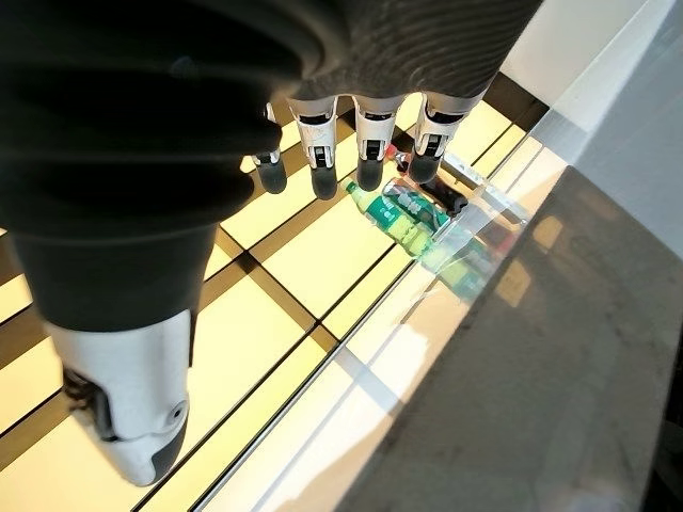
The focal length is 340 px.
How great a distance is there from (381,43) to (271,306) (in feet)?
2.269

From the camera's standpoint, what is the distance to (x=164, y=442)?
3.26 inches

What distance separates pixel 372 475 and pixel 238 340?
66.2 cm

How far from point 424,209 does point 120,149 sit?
0.742 meters

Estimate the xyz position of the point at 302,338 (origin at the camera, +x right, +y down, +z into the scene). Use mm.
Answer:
(-51, 144, 728)

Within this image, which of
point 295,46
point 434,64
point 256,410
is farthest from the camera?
point 256,410

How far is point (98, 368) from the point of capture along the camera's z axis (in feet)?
0.221

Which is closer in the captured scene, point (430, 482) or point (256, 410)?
point (430, 482)

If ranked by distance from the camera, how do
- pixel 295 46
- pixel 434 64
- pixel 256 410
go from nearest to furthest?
pixel 295 46
pixel 434 64
pixel 256 410

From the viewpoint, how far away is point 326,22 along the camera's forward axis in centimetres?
6.2

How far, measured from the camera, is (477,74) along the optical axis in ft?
0.289

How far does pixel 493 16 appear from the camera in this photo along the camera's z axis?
7.3 centimetres

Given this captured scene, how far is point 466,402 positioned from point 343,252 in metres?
0.702

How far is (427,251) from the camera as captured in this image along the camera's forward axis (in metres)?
0.703

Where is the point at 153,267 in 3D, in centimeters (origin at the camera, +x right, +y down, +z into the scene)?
(-3.1, -0.1, 6.1)

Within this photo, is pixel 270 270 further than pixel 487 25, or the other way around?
pixel 270 270

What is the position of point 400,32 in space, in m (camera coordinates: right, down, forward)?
(0.016, -0.051, 0.073)

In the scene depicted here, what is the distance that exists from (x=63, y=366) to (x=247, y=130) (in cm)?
6.0

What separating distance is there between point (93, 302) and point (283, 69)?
53mm

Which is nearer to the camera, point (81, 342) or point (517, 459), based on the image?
point (81, 342)

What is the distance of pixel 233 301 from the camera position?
0.736m

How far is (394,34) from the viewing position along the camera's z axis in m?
0.073

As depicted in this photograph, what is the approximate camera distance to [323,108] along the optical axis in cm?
12.5
